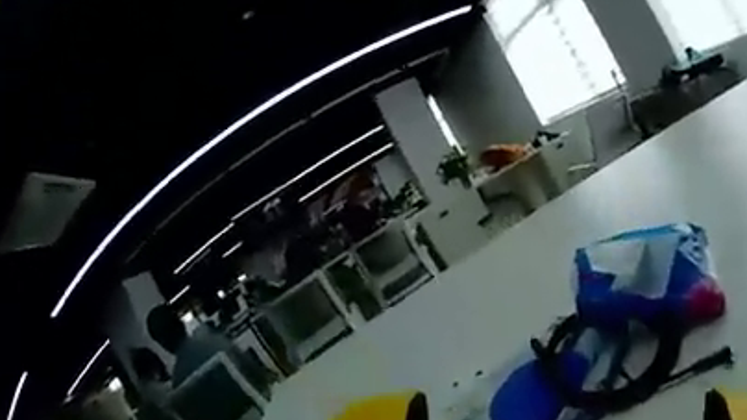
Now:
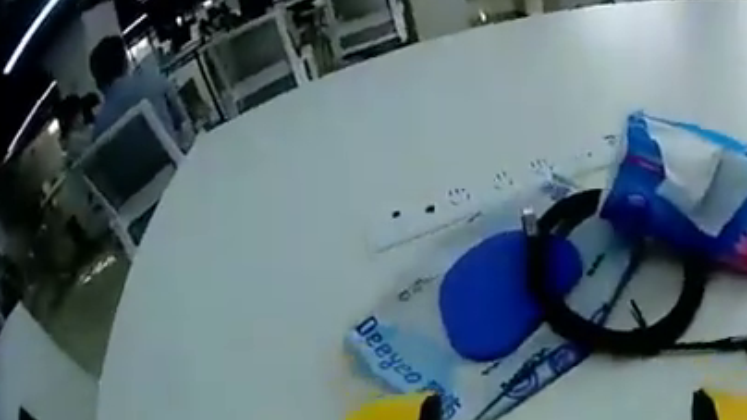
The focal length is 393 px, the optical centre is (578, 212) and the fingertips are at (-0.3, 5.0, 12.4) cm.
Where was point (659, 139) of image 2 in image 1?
[592, 254]
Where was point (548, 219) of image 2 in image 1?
[552, 343]
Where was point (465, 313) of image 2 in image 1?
[509, 418]
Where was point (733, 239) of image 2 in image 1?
[680, 293]
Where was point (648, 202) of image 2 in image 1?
[607, 298]
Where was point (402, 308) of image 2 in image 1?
out of view
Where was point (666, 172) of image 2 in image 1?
[612, 273]
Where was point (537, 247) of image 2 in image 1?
[550, 362]
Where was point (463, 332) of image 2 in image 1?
out of view
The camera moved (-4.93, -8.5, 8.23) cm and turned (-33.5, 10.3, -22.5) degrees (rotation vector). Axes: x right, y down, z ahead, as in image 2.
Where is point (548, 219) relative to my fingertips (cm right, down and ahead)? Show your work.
Same point in image 1: (552, 343)
Lens distortion: too large to triangulate
Depth ≈ 29.5 cm
Right of the camera = (x - centre x) · depth / focal length = (548 - 578) · 29.5 / 393 = -2.3 cm
Down from the camera = (y - centre y) · depth / focal length = (219 - 212) · 29.5 / 393 = 0.5 cm
From the fingertips = (right, down, depth) - fingertips = (-2.3, 0.5, 29.5) - (-0.3, 5.0, 12.4) = (-2.0, -4.5, 17.1) cm
Between the fingers? no
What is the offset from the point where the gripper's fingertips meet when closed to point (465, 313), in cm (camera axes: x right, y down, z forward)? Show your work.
Same point in image 1: (509, 418)
Lens distortion: too large to triangulate
Depth ≈ 24.7 cm
Right of the camera ≈ -7.5 cm
Down from the camera ≈ 6.7 cm
From the fingertips = (right, down, depth) - fingertips = (-7.5, 6.7, 24.7) - (-0.3, 5.0, 12.4) = (-7.2, 1.7, 12.3) cm
Between the fingers? no
